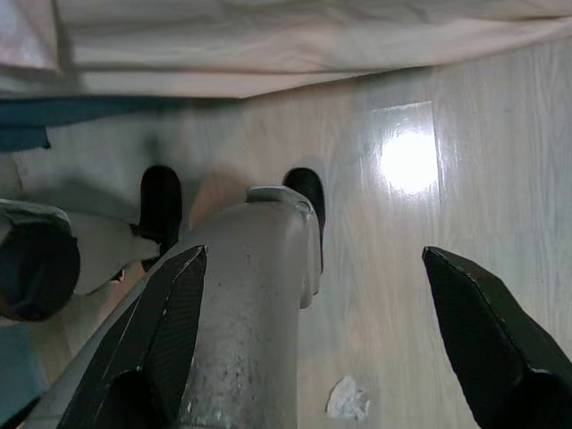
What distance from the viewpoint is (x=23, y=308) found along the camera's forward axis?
285mm

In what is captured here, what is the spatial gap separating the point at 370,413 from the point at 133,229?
529mm

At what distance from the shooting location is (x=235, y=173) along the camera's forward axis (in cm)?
60.9

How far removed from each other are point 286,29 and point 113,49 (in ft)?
0.42

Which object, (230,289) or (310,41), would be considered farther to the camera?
(310,41)

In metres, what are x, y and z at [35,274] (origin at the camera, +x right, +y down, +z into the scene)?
(-0.203, 0.052, 0.291)

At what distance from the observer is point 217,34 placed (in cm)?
26.1

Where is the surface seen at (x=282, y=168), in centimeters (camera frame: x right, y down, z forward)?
(-0.7, -7.0, 60.4)

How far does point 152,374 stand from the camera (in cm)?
7.1

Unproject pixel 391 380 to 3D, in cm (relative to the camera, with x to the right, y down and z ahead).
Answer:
(18.5, 30.2, 64.2)

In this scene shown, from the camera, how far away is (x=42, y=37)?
0.23m

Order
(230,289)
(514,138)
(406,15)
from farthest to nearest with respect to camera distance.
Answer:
(514,138), (406,15), (230,289)

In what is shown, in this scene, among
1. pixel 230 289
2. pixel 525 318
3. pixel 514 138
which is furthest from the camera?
pixel 514 138

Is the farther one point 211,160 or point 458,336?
point 211,160

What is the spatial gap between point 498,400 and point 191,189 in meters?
0.59

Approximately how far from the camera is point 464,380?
90 millimetres

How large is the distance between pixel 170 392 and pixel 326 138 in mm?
542

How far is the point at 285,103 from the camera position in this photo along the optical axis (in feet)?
1.93

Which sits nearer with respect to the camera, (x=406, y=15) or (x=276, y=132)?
(x=406, y=15)

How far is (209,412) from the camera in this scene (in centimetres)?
10.2

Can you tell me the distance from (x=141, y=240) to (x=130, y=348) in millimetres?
555

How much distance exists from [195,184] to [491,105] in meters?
0.49

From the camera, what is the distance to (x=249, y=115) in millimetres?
591
